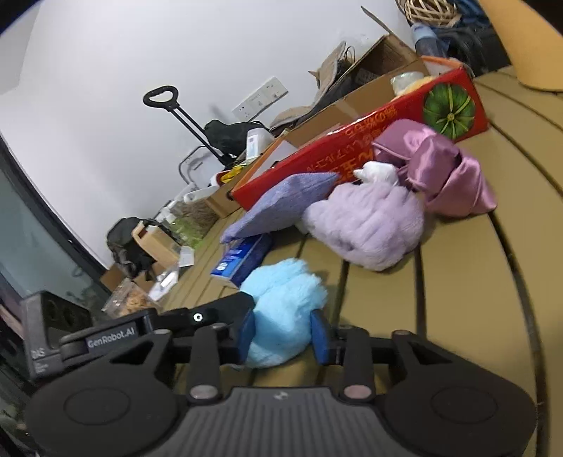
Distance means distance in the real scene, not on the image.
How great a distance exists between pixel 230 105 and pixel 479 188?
3.778ft

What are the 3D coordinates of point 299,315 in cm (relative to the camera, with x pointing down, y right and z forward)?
(3.4, 0.9, 13.9)

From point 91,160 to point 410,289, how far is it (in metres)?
2.076

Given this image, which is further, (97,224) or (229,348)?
(97,224)

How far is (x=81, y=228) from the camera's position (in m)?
1.507

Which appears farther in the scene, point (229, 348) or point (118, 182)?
point (118, 182)

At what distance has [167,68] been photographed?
93.0 cm

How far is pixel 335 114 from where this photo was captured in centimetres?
42.6

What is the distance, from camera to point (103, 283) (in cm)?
154.8

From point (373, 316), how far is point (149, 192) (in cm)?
170.6

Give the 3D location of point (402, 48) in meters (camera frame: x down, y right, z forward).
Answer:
(-0.477, 0.277, 0.419)

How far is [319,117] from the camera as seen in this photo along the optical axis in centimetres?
44.1

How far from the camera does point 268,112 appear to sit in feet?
3.307

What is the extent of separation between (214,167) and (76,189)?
48.60 inches

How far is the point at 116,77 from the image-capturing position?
3.231ft

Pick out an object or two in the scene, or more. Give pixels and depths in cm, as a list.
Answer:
- red cardboard box [352,148]: 24.7 cm
- light blue plush toy [285,292]: 14.6 cm

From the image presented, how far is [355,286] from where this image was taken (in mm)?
178

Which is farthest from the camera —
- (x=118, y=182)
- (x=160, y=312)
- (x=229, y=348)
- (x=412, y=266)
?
(x=118, y=182)
